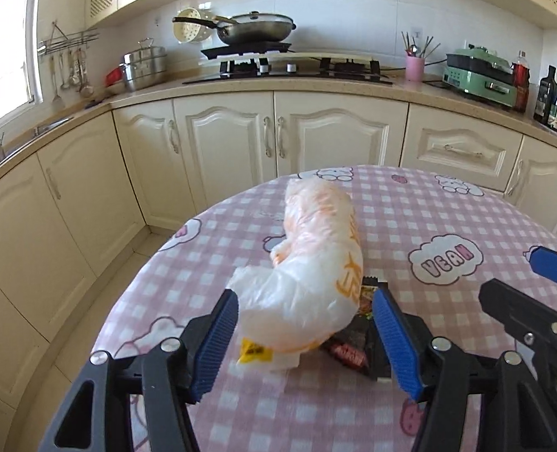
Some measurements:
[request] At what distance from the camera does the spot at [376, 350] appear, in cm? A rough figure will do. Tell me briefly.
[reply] Estimated at 15 cm.
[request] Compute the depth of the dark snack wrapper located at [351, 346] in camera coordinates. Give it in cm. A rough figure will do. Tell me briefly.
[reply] 14 cm, roughly.
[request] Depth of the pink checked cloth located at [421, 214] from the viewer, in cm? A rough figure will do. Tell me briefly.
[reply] The pink checked cloth located at [421, 214] sits about 27 cm away.
